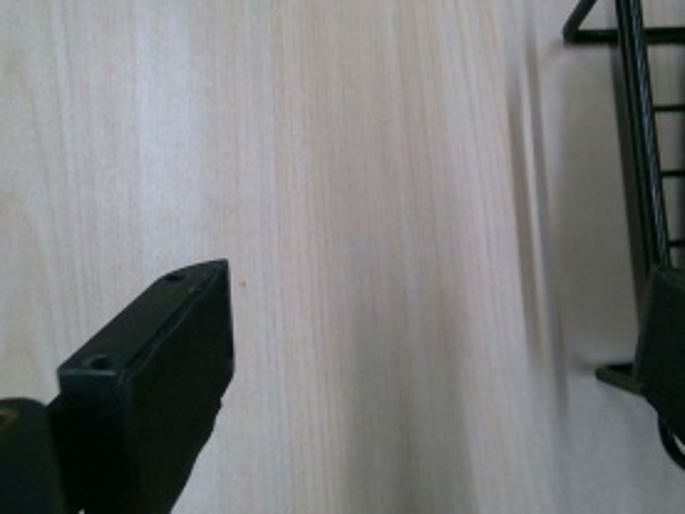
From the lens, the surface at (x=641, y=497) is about 6.2 in away.
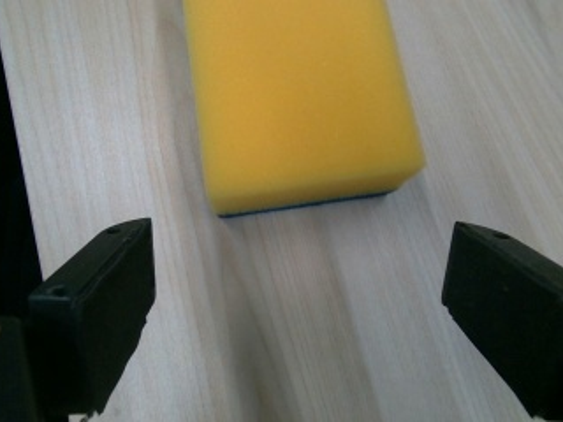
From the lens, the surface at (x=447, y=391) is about 5.6 in away.
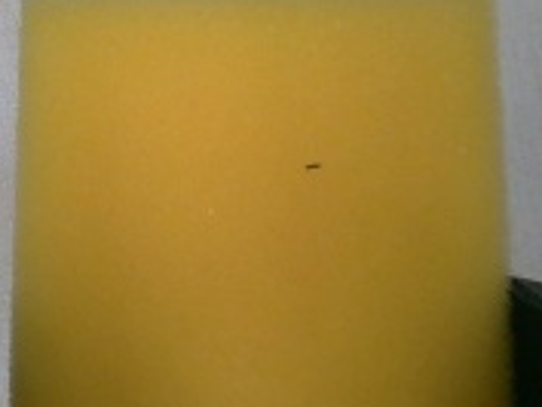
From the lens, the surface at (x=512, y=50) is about 5.5 in away.
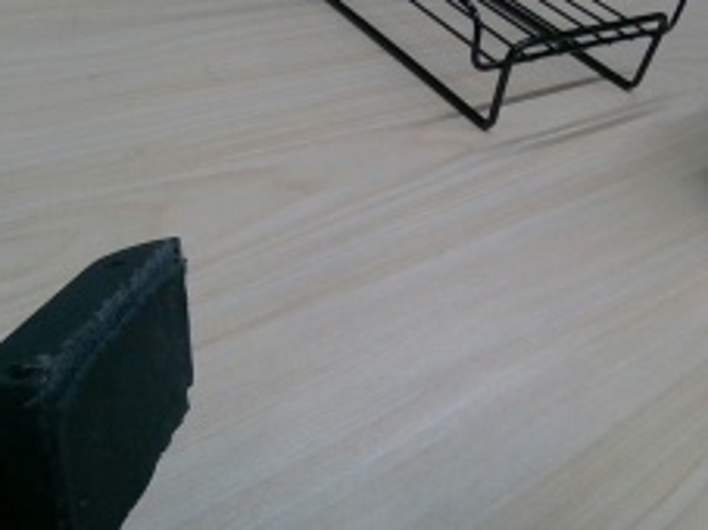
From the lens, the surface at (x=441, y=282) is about 9.3 in away.
